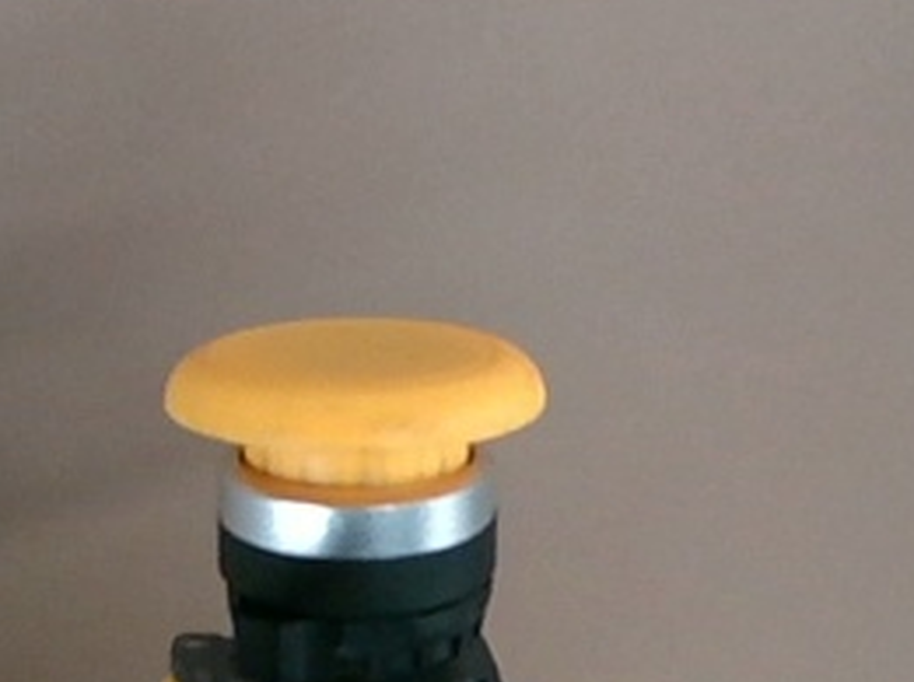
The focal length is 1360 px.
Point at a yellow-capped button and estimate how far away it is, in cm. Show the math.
Position in the image: (327, 403)
Opposite edges: (166, 403), (541, 403)
Size in the image = 541 - 166 = 375 px
True size ~ 3.6 cm
Depth = focal length * true size / size in the image = 1360 * 3.6 / 375 = 13.1 cm
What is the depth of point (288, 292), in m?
0.407
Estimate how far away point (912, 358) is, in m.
0.439
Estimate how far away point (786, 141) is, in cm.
41.2
